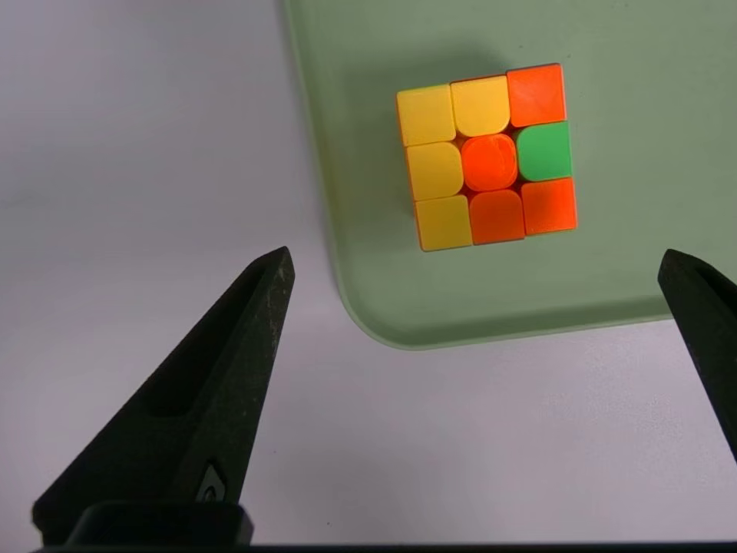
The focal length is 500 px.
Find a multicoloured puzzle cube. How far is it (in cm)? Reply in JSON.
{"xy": [489, 157], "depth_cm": 16.8}
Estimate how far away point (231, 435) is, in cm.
8.5
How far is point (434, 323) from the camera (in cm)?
24.1
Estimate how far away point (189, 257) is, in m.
0.238
